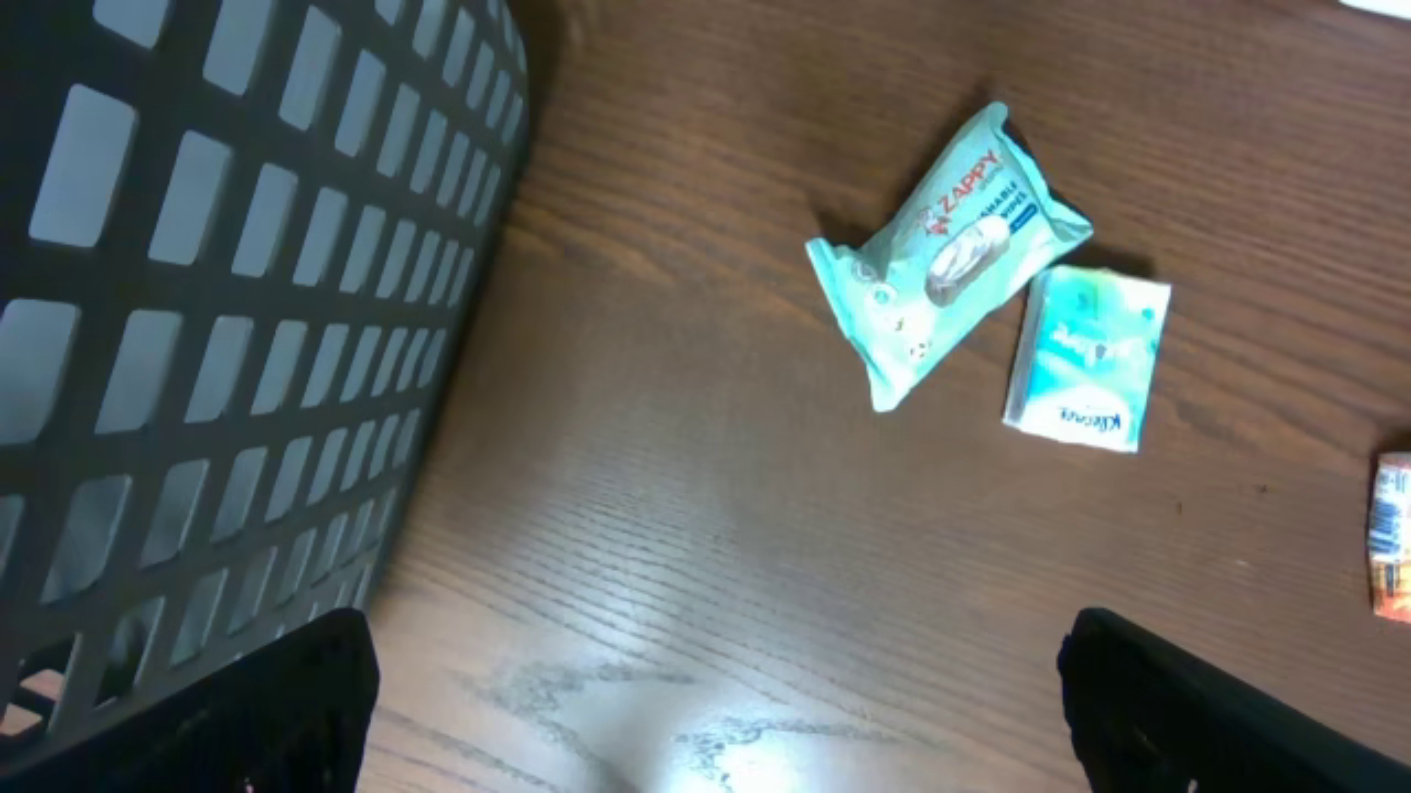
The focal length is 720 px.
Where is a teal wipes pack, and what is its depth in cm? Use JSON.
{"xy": [982, 227], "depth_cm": 29.6}
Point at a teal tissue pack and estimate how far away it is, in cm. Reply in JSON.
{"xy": [1094, 318], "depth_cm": 30.3}
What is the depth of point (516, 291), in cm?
35.1
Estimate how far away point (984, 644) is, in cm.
34.0
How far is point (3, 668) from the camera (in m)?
0.134
